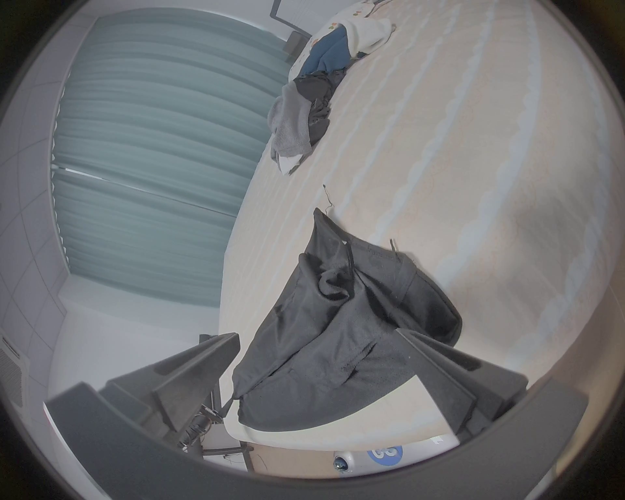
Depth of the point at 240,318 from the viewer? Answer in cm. 55 cm
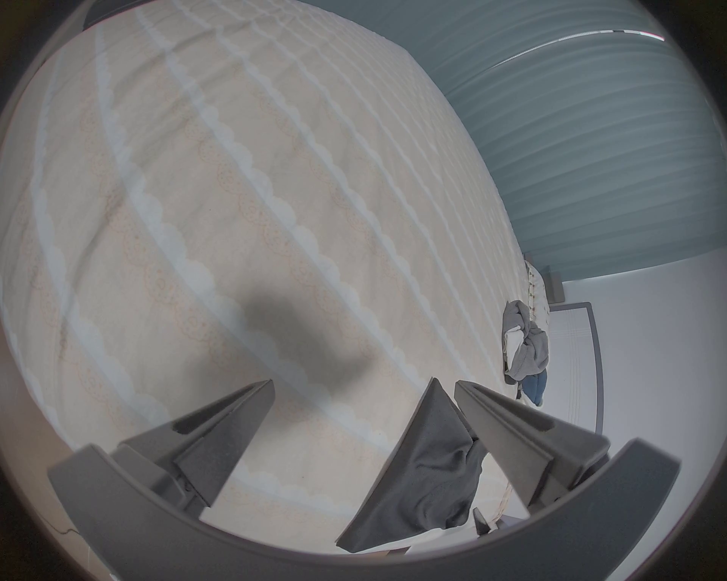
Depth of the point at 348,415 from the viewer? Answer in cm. 15 cm
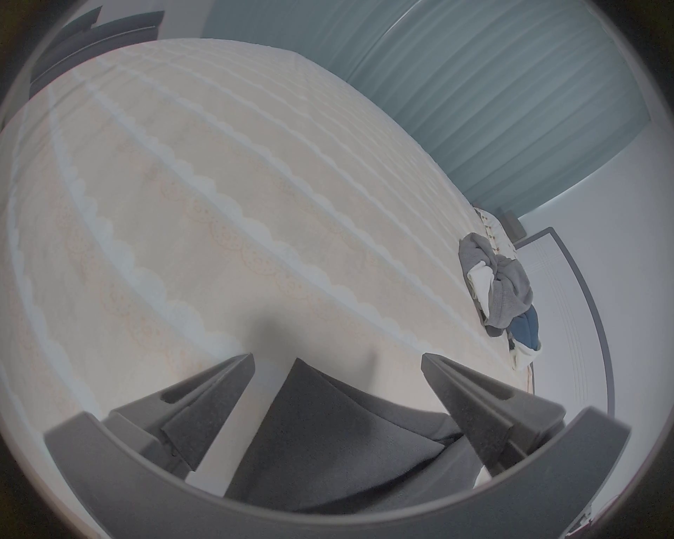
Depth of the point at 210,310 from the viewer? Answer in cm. 9 cm
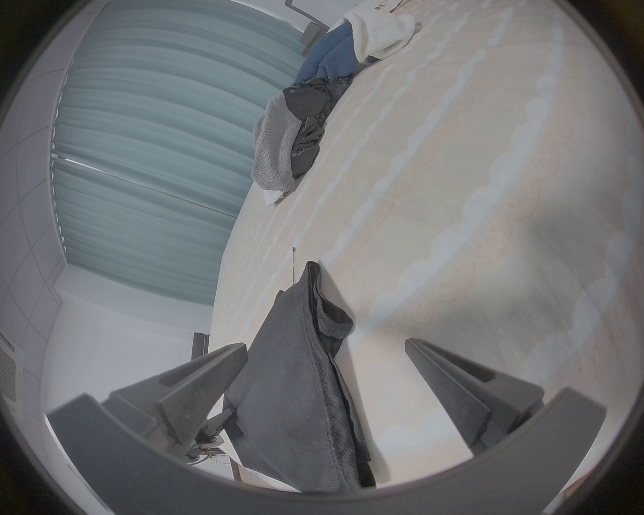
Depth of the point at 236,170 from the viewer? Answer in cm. 132 cm
